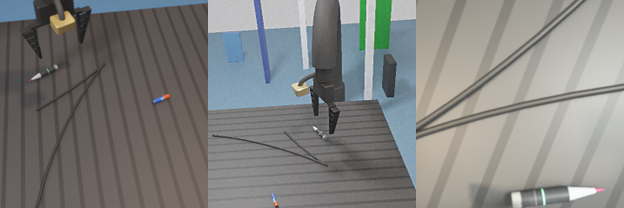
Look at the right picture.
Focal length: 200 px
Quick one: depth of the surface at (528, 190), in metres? 0.182 metres.
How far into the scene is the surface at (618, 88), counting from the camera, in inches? 7.7 inches.
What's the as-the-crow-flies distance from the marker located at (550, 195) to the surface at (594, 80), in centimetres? 11.5 centimetres.
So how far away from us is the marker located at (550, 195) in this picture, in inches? 6.9 inches.
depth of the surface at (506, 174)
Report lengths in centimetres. 18.9 centimetres.
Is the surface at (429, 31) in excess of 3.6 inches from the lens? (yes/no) Yes.
